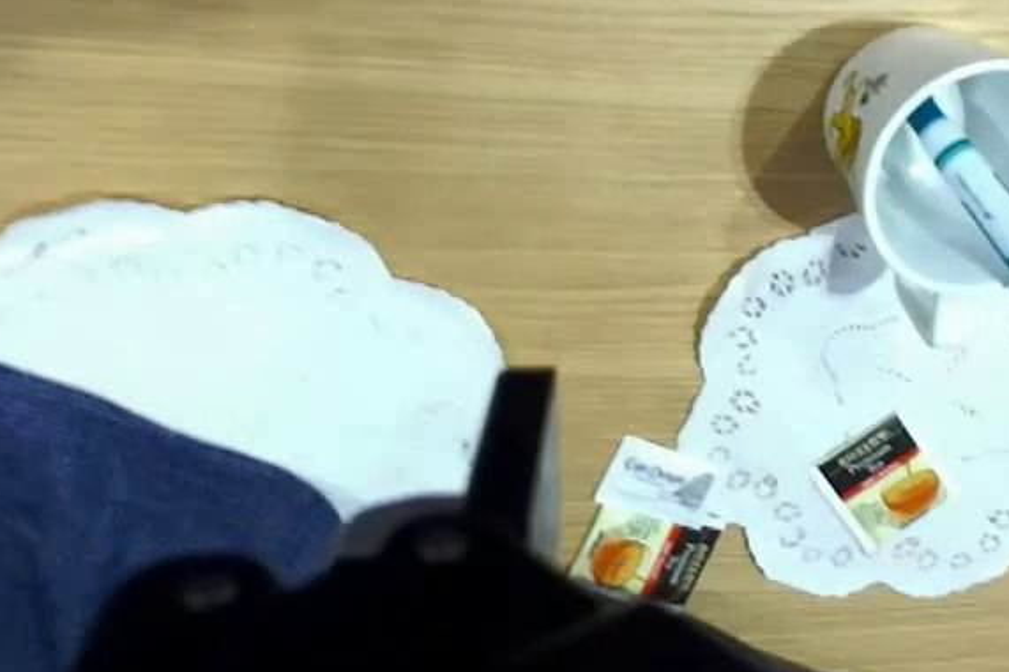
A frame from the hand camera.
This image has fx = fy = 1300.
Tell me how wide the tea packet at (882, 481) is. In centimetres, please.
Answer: About 4.8 centimetres.
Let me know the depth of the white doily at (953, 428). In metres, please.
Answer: About 0.636 metres.
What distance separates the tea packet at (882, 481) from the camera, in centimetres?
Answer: About 64.0 centimetres.
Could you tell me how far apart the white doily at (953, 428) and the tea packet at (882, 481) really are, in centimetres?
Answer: About 4.3 centimetres.
